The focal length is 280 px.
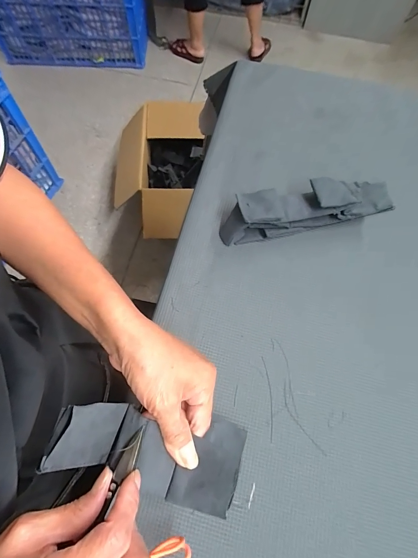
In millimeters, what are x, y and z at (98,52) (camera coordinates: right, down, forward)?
(-767, -1574, 1972)

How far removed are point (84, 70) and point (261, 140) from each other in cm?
232.4

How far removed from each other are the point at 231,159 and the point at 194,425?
35.2 centimetres

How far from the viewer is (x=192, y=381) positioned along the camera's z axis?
0.21 metres

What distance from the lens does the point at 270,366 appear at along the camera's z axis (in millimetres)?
309

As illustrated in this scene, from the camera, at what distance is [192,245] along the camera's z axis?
14.16 inches

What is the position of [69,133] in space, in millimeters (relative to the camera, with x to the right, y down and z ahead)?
(-830, -867, 1688)

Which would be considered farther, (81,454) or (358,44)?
(358,44)

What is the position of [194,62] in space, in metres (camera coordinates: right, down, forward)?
(-0.105, -1.539, 2.016)

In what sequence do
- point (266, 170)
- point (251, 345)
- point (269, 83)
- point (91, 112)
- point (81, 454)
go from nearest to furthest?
point (81, 454) → point (251, 345) → point (266, 170) → point (269, 83) → point (91, 112)

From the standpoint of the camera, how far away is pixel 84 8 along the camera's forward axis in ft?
5.83

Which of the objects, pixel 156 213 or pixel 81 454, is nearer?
pixel 81 454

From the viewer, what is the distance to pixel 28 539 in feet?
0.52

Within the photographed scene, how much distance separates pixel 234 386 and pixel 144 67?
7.764ft

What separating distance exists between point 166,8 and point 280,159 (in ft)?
8.04

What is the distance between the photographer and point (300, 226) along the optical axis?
1.192 ft

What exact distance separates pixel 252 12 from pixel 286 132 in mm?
2205

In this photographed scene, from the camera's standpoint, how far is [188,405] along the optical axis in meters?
0.22

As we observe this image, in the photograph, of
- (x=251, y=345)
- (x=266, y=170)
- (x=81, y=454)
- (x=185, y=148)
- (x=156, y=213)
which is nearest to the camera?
(x=81, y=454)

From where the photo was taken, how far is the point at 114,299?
213 millimetres

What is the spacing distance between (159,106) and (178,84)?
900mm

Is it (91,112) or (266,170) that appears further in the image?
(91,112)

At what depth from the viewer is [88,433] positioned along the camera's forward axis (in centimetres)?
19.2
